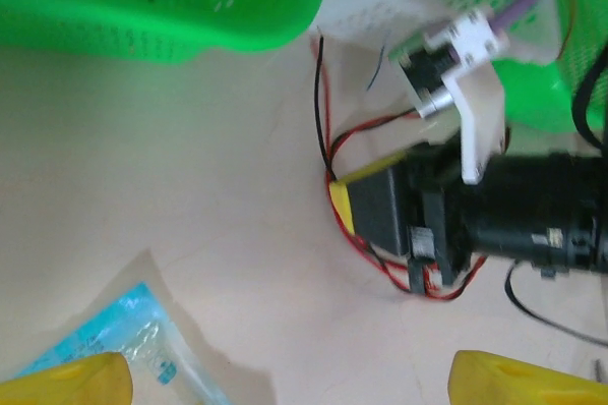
Q1. End effector frame, image vertical: up or down toward the green basket located at (73, 15)? Tell me briefly.
A1. That's a move up.

Q2. What's the forward offset of the green basket located at (73, 15) from the fingertips along the tool axis? Tell me briefly.
A2. 3.7 inches or so.

Q3. lateral delta fingertips to the green basket located at (73, 15)
Tell me briefly.
A3. From here, 3.1 inches left.

